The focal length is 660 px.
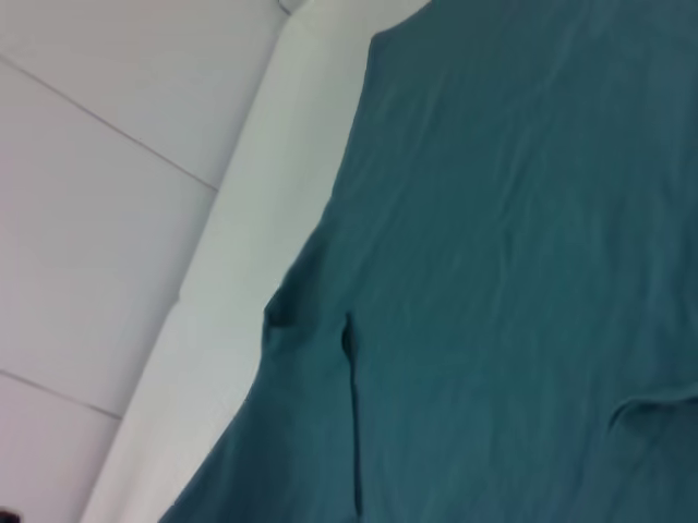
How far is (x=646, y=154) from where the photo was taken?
1.274ft

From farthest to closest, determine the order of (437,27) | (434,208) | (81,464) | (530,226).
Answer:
1. (81,464)
2. (437,27)
3. (434,208)
4. (530,226)

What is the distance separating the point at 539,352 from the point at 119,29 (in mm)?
901

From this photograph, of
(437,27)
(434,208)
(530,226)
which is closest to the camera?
(530,226)

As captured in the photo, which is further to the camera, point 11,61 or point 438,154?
point 11,61

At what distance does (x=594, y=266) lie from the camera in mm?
379

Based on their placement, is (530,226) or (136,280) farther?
(136,280)

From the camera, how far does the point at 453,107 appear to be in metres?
0.594

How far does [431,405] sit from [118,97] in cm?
78.9

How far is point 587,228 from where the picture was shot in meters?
0.398

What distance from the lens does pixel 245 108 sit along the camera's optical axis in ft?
3.745

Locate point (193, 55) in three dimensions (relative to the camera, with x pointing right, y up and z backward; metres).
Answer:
(-0.268, 0.346, -1.099)

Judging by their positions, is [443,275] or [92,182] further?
[92,182]

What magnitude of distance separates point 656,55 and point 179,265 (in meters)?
0.763

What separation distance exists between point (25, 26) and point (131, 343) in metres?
0.476

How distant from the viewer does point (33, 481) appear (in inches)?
33.53

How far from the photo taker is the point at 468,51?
0.621 metres

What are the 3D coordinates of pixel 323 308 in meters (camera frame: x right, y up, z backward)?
(-0.030, -0.041, -0.602)

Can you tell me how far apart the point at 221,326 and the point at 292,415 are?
0.261 metres

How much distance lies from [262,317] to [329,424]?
0.224m

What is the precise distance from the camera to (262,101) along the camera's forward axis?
111.3 centimetres

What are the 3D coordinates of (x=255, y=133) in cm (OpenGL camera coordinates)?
(-16.0, 20.9, -105.8)

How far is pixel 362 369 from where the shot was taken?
510 mm
